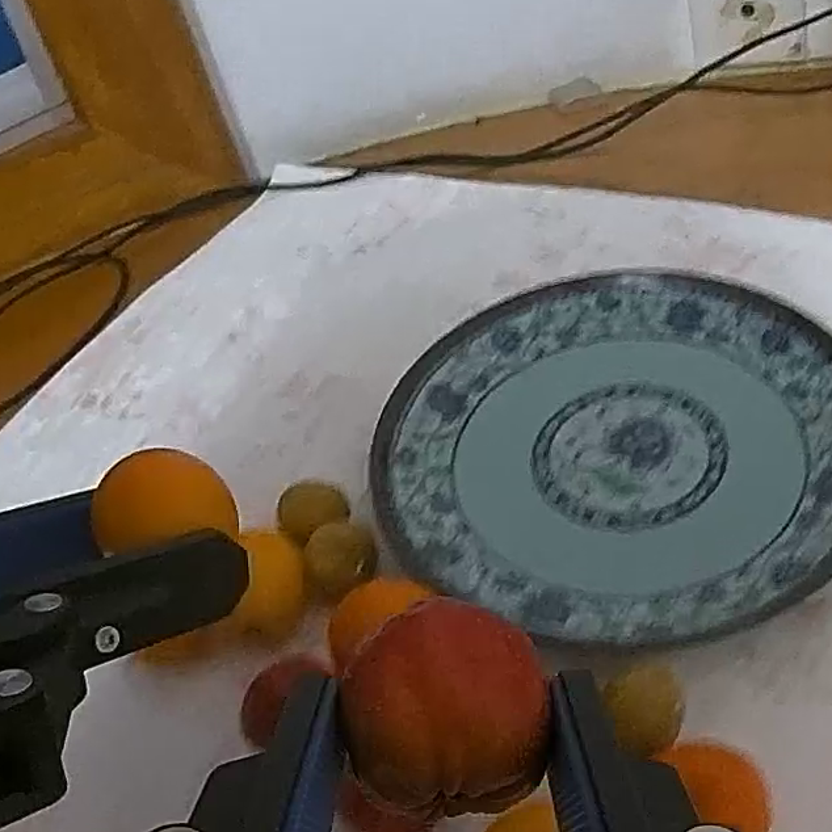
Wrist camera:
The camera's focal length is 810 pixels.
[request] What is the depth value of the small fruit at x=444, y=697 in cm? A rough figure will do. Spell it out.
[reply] eleven centimetres
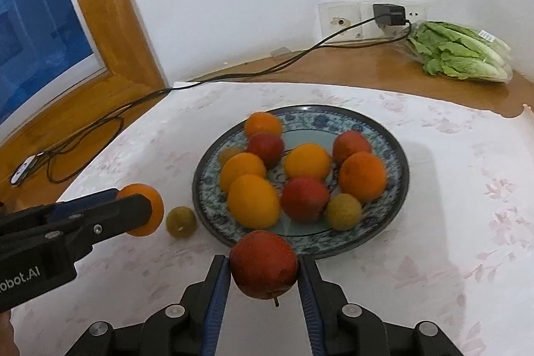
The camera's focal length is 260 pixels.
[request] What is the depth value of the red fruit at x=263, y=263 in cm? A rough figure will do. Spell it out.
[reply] eleven centimetres
